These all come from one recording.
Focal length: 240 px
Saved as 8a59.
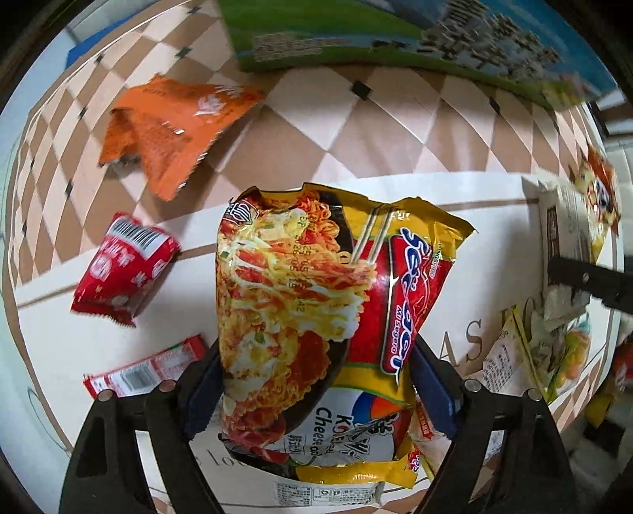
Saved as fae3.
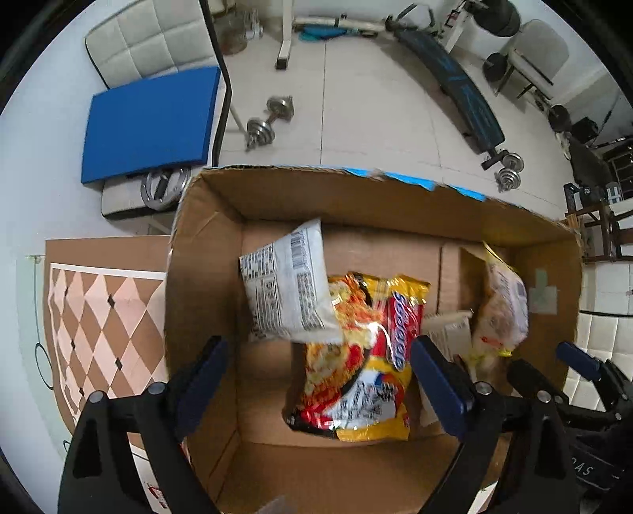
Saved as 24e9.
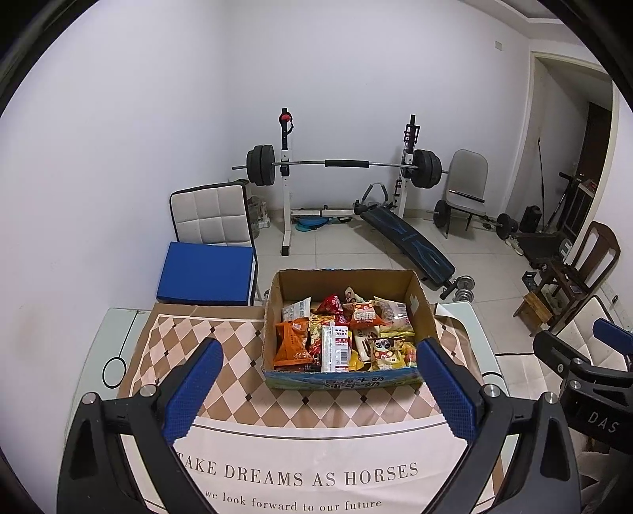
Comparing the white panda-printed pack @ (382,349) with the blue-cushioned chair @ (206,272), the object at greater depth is the blue-cushioned chair.
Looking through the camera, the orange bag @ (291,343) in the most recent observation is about 456 millimetres away.
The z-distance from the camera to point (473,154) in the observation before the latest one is 1023 millimetres.
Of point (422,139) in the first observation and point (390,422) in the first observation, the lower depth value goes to point (390,422) in the first observation.
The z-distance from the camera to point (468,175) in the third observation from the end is 145 millimetres.
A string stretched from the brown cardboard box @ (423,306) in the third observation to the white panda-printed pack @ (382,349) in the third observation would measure 134 millimetres.
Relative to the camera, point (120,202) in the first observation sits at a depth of 138 millimetres.
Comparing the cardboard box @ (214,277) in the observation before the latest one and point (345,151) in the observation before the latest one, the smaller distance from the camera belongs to the cardboard box @ (214,277) in the observation before the latest one.
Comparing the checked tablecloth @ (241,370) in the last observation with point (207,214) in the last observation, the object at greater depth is point (207,214) in the last observation.
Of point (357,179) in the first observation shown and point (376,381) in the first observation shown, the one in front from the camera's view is point (376,381) in the first observation shown.
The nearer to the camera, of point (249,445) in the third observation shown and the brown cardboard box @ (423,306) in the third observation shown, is point (249,445) in the third observation shown.
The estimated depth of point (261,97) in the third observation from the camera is 1786 millimetres.
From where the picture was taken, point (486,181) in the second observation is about 1015 millimetres away.
